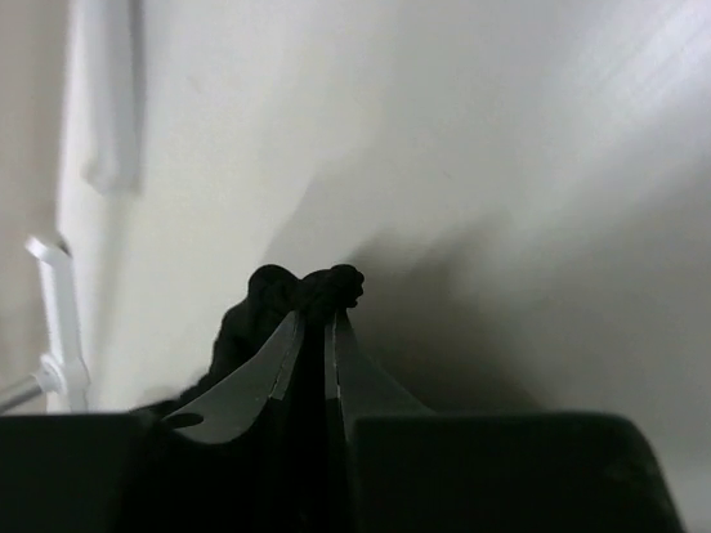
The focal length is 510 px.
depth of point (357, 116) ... 20.9 cm
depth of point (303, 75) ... 22.1 cm
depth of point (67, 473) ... 3.1 cm
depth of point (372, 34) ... 19.2 cm
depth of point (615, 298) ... 16.5 cm
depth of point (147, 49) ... 29.1 cm
